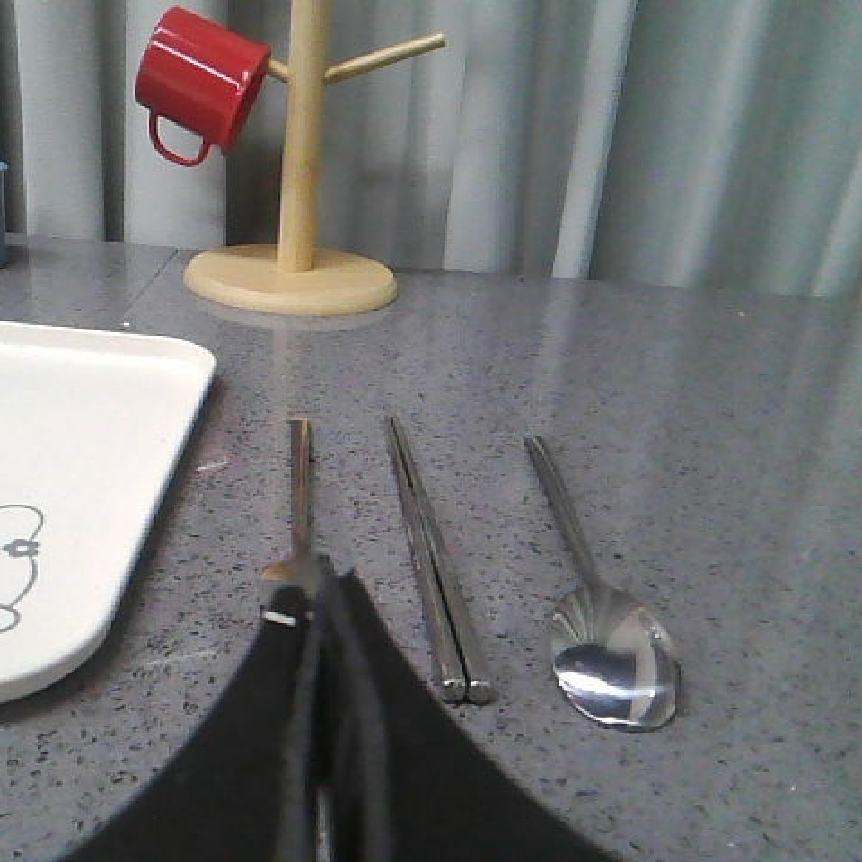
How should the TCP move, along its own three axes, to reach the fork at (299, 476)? left 0.7 cm, down 7.9 cm, forward 22.6 cm
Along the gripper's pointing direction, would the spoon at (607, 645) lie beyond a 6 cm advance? yes
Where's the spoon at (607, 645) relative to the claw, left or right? right
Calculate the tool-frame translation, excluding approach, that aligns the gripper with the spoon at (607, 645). right 8.7 cm, down 8.9 cm
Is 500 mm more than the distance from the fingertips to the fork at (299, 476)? yes
